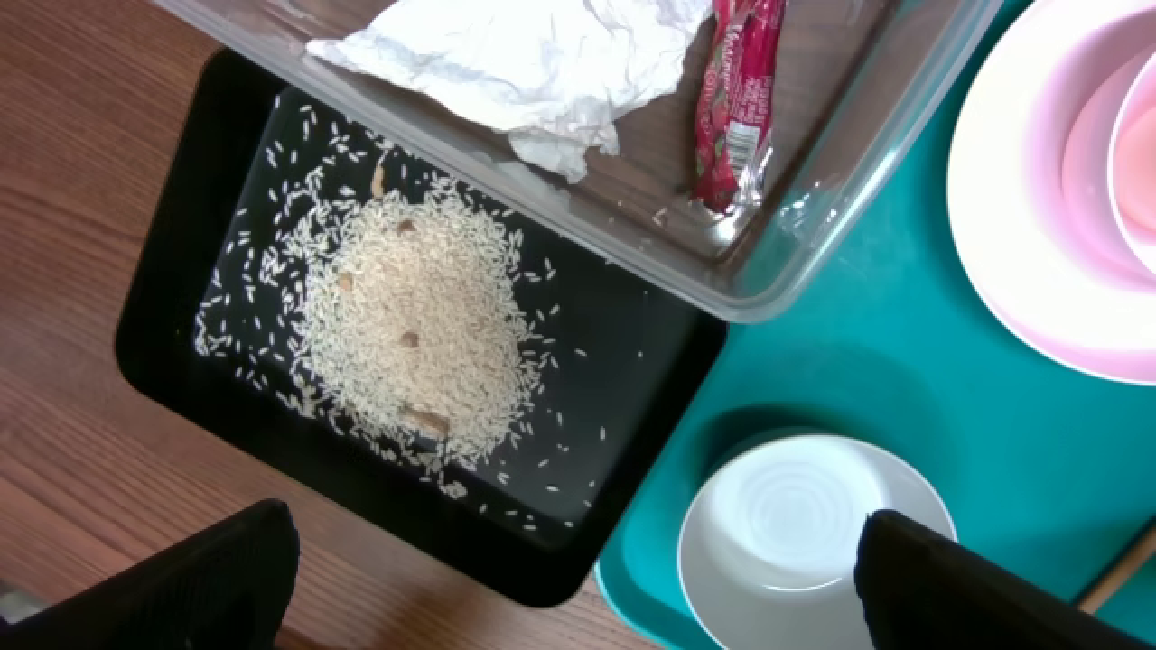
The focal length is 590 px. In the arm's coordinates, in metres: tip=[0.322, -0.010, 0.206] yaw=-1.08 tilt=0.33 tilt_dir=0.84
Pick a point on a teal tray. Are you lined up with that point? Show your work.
Teal tray: pixel (889, 363)
Where the gripper would land: (629, 326)
Offset right in the picture: about 0.129 m
Offset up in the picture: about -0.016 m
Picture right, in the arm's axes = (cos(yaw), sin(yaw)) = (cos(-1.08), sin(-1.08)) = (0.471, -0.882)
Picture up, in the arm's axes = (-sin(yaw), cos(yaw)) = (0.882, 0.471)
Move = offset right * picture right + offset up * picture up = 0.129 * (0.471, -0.882) + (-0.016) * (0.882, 0.471) = (0.047, -0.121) m
Target = tip + move = (0.322, -0.010) + (0.047, -0.121) = (0.369, -0.131) m
Length of the move = sqrt(0.047^2 + (-0.121)^2) = 0.130 m
Lined up (within 0.02 m)? 0.130 >= 0.02, so no
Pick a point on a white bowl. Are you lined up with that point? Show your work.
White bowl: pixel (781, 508)
Where the gripper would land: (629, 326)
Offset right in the picture: about 0.081 m
Offset up in the picture: about -0.093 m
Picture right, in the arm's axes = (cos(yaw), sin(yaw)) = (cos(-1.08), sin(-1.08)) = (0.471, -0.882)
Picture up, in the arm's axes = (-sin(yaw), cos(yaw)) = (0.882, 0.471)
Move = offset right * picture right + offset up * picture up = 0.081 * (0.471, -0.882) + (-0.093) * (0.882, 0.471) = (-0.044, -0.115) m
Target = tip + move = (0.322, -0.010) + (-0.044, -0.115) = (0.278, -0.125) m
Length of the move = sqrt((-0.044)^2 + (-0.115)^2) = 0.123 m
Lined up (within 0.02 m)? 0.123 >= 0.02, so no
